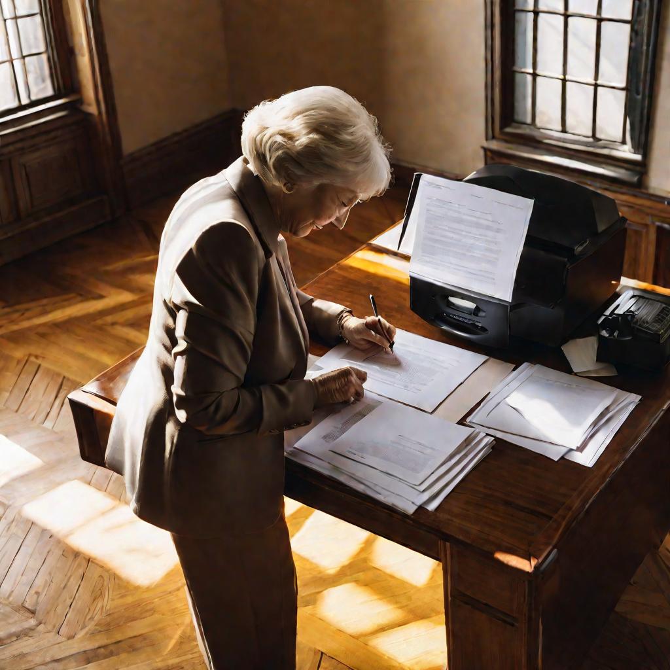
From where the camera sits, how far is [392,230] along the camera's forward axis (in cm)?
297

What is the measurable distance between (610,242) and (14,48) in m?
3.94

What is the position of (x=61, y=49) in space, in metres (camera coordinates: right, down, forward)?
(-1.65, -1.72, 5.20)

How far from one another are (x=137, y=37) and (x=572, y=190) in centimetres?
396

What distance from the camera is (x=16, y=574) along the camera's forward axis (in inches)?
117

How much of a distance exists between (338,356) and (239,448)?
0.55m

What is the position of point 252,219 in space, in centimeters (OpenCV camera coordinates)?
(-17, -24, 181)

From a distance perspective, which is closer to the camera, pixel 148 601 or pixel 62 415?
pixel 148 601

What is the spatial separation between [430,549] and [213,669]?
82 cm

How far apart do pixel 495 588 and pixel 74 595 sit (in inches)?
64.7

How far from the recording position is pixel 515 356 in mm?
2338

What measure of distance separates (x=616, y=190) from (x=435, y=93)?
1.31 metres

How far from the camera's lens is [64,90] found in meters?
5.31

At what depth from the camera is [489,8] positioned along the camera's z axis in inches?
188

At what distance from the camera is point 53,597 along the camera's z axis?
2861 millimetres

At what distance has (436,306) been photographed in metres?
2.46

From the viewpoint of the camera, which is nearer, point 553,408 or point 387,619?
point 553,408

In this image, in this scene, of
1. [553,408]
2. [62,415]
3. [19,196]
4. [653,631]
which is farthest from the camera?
[19,196]

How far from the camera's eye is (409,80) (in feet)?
17.7

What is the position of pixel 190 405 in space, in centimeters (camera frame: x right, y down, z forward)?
(-30, 14, 176)

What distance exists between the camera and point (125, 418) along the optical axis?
2.08 metres

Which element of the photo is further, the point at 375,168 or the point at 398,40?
the point at 398,40

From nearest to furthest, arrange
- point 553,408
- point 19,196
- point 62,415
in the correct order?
point 553,408 → point 62,415 → point 19,196
